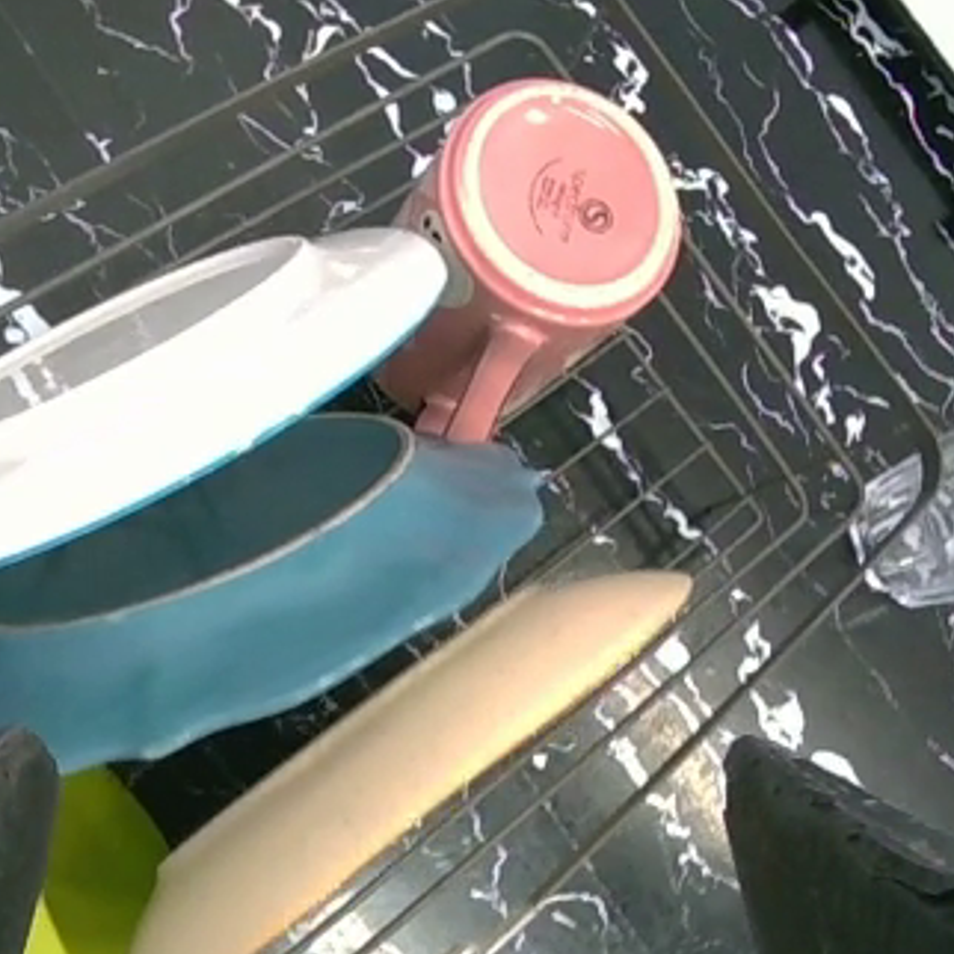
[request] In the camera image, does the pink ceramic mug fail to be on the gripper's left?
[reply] yes
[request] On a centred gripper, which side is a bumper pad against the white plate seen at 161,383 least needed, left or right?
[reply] right
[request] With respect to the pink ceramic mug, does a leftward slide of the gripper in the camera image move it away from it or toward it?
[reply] away from it
